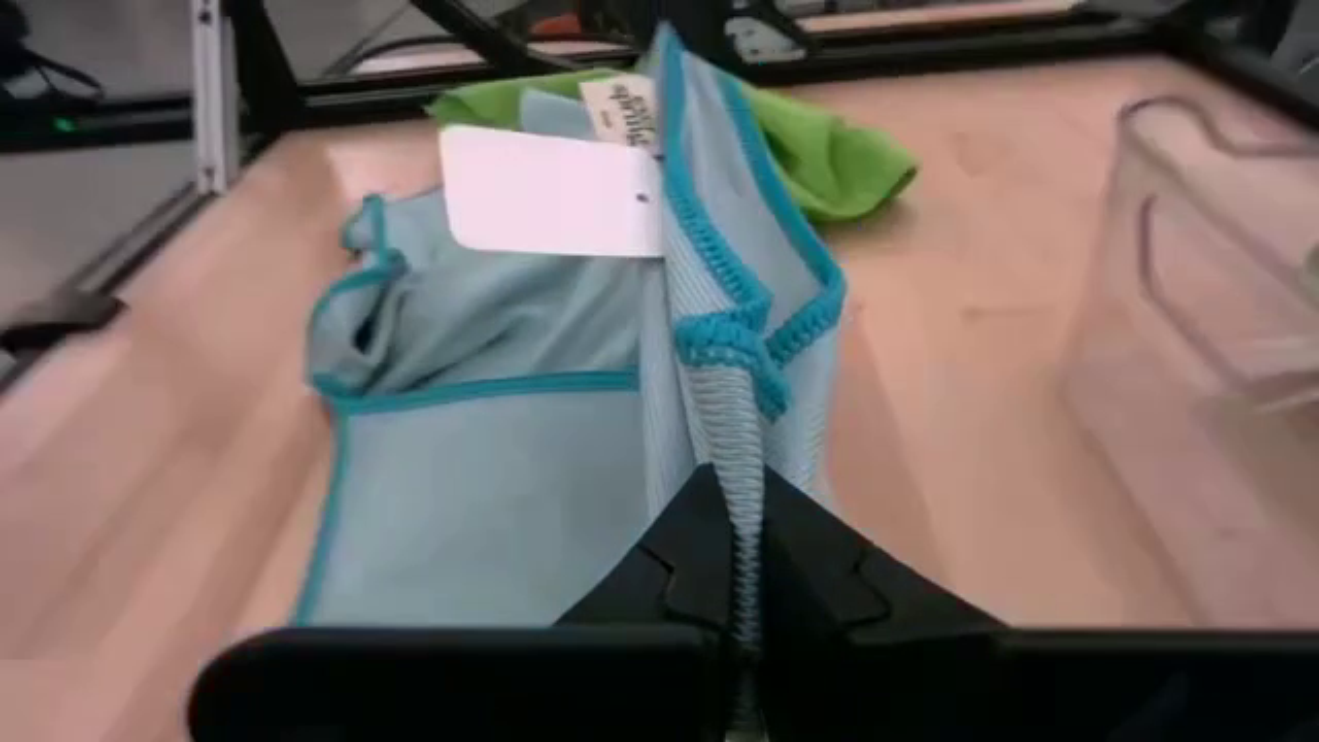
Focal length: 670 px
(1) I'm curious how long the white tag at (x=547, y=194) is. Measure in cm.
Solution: It's 4.4 cm long.
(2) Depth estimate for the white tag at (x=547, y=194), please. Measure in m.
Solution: Maybe 0.139 m.
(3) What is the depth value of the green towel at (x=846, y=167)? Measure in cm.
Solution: Approximately 36.9 cm.
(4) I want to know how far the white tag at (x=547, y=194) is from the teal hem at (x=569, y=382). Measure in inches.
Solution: roughly 5.9 in
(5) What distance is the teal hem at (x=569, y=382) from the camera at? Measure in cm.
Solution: Depth: 28.2 cm.
